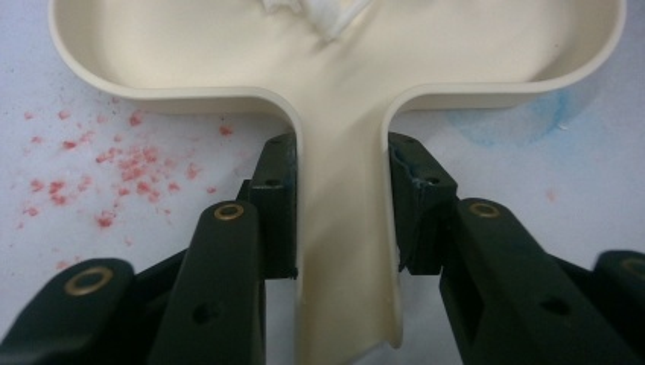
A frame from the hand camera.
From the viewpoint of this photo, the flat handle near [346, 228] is 10 cm away.
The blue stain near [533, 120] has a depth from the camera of 11 cm.
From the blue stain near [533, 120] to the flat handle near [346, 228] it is 8 cm.
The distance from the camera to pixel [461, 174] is 11 cm.
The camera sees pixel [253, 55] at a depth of 11 cm.
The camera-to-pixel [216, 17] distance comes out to 11 cm.
